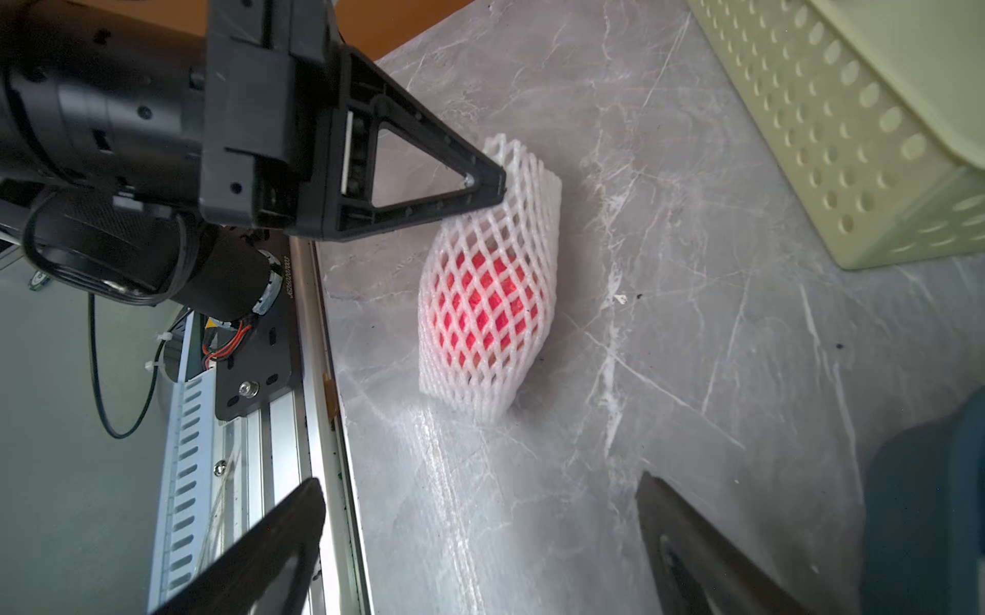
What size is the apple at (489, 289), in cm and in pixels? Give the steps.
Real span: about 13.1 cm
Endpoints: (445, 401), (540, 161)
Span in pixels = sqrt((540 - 445)^2 + (401 - 161)^2) = 258 px
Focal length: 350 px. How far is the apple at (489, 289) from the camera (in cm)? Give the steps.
Distance from the camera = focal length * real span / span in pixels = 350 * 13.1 / 258 = 17.8 cm
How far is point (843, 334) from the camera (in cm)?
17.4
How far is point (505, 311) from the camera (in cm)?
16.6
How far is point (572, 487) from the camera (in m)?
0.182
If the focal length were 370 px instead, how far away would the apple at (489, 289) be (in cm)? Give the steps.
Distance from the camera = focal length * real span / span in pixels = 370 * 13.1 / 258 = 18.8 cm
